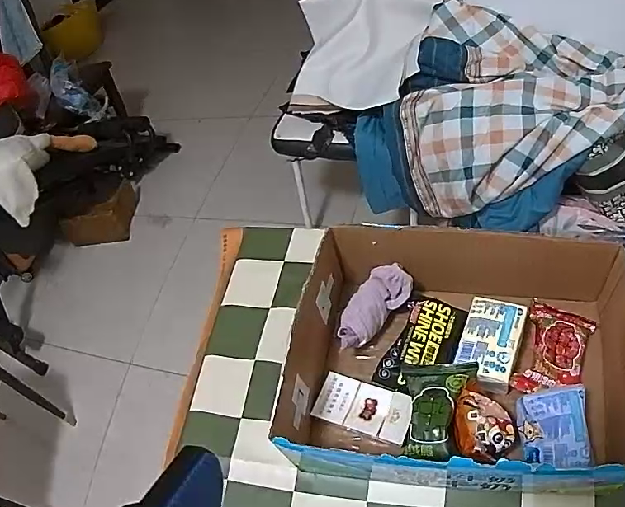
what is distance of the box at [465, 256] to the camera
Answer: 0.538 meters
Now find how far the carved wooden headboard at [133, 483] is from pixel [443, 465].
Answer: no carved wooden headboard visible
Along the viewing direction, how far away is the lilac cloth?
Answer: 0.551 meters
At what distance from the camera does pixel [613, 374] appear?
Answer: 0.444 meters
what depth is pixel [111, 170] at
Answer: 1.902 meters
